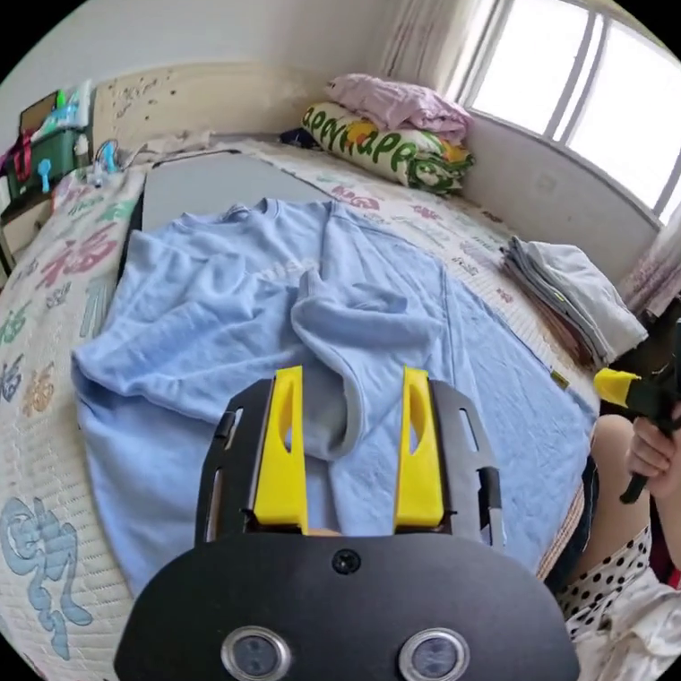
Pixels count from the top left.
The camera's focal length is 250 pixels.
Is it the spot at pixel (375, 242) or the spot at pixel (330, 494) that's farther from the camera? the spot at pixel (375, 242)
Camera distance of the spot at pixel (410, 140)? 1438 millimeters
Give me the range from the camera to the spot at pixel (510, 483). 300 millimeters
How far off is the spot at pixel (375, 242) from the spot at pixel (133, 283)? 581 millimeters
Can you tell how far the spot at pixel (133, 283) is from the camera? 393 millimeters
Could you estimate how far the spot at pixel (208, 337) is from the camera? 354 millimeters
